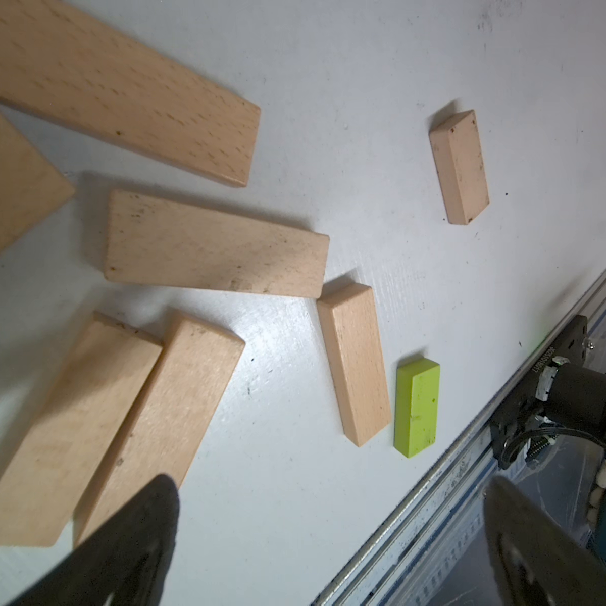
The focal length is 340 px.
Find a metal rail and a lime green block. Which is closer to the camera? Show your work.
Metal rail: pixel (472, 459), depth ≈ 31.7 cm
Lime green block: pixel (417, 406), depth ≈ 22.8 cm
Comparison: 22.8 < 31.7
Answer: lime green block
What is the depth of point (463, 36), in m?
0.20
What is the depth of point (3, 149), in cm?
9.3
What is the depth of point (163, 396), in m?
0.13
